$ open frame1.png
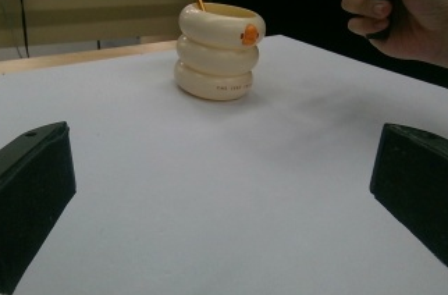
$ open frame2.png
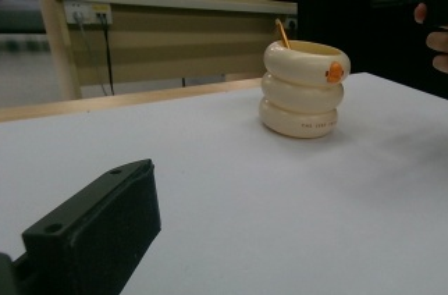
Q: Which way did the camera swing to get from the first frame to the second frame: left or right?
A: left
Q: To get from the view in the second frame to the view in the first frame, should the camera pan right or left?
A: right
